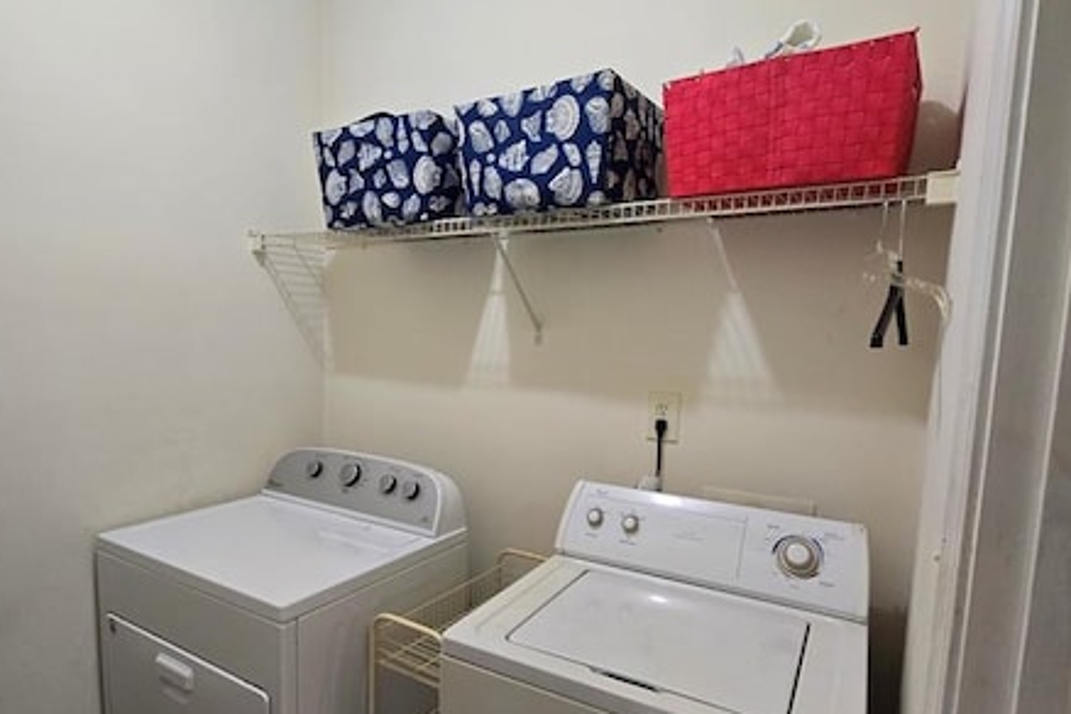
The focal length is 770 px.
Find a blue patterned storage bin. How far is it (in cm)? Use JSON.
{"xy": [561, 145], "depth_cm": 157.9}
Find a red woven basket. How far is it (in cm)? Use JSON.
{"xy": [795, 118], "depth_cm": 136.2}
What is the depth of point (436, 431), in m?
2.213
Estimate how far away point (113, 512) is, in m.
1.903
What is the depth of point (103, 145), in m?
1.809
